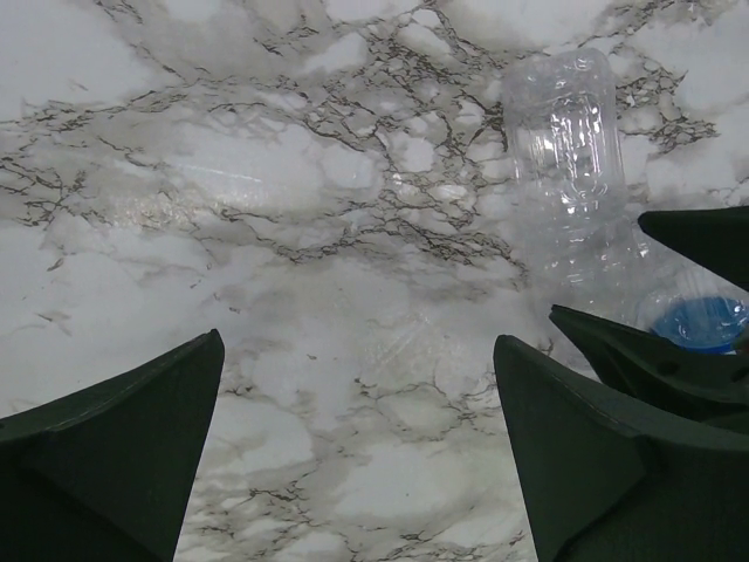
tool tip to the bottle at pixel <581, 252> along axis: 15.1 cm
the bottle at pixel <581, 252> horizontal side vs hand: right
